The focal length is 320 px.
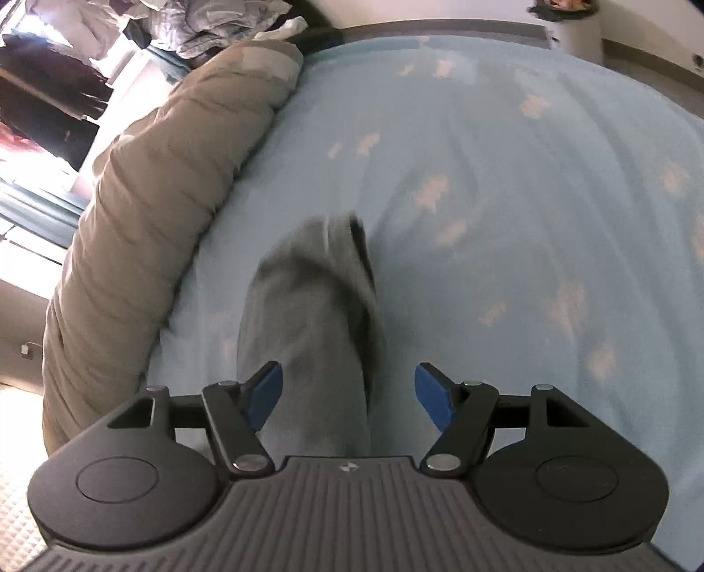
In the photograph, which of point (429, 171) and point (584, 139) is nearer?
point (584, 139)

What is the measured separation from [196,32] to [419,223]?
5.980ft

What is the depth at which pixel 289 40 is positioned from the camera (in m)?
0.48

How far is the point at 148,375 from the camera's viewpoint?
19.17 inches

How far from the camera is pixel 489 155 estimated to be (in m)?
0.24

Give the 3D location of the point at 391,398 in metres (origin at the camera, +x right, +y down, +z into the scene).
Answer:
(0.029, 0.081, 0.223)

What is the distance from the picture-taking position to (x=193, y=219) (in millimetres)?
456

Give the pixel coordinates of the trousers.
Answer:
[309,317]

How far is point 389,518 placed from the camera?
42 mm

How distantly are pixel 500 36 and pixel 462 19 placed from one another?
0.680 feet

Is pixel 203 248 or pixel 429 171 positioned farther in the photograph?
pixel 203 248

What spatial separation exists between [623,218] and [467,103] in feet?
0.61

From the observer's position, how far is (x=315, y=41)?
494 millimetres

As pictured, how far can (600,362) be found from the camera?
0.15 metres

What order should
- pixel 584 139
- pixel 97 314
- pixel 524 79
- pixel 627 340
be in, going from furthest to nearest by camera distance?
1. pixel 97 314
2. pixel 524 79
3. pixel 584 139
4. pixel 627 340

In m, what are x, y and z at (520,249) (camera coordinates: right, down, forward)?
(0.120, -0.025, 0.209)

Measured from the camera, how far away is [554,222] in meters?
0.20

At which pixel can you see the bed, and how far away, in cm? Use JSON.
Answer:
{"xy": [527, 198], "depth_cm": 21.6}

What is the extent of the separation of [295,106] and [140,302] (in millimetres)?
396
